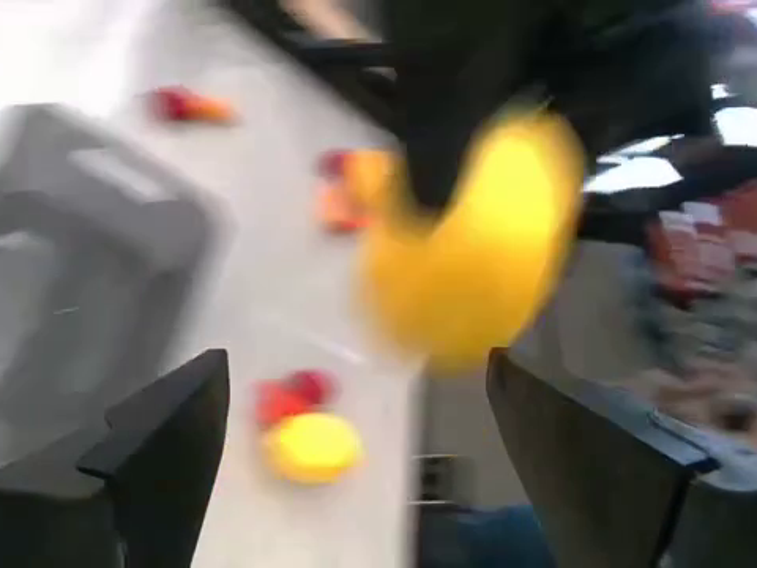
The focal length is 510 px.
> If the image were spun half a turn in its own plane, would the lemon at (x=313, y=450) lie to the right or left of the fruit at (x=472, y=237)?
Right
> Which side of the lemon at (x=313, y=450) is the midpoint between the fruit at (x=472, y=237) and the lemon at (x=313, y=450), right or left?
Right
